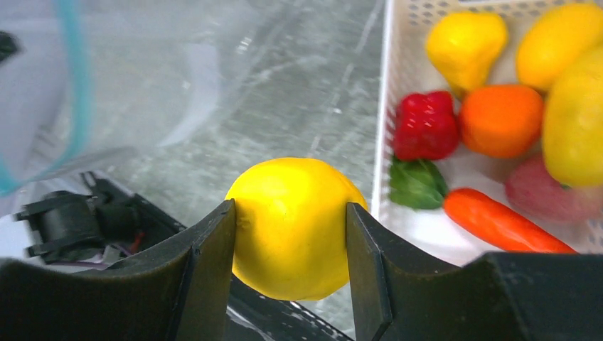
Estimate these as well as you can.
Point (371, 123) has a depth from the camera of 38.8 cm.
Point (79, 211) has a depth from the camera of 40.3 cm.
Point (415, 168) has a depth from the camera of 34.5 cm.
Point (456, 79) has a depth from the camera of 32.2 cm.
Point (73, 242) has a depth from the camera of 38.2 cm.
